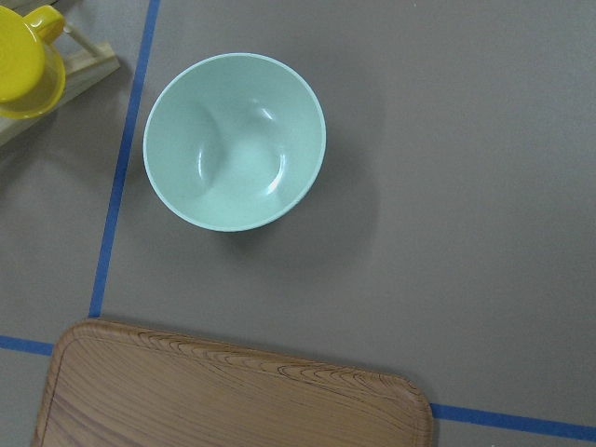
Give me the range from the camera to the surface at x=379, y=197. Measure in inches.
13.8 in, roughly.

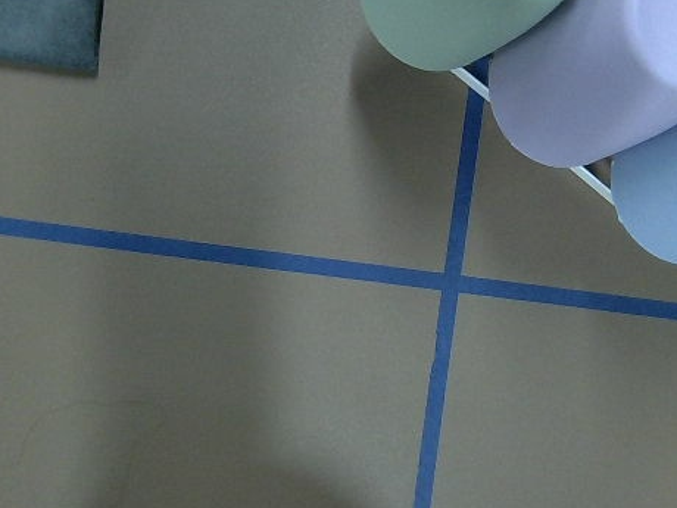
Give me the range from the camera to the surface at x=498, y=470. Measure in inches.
15.4 in, roughly.

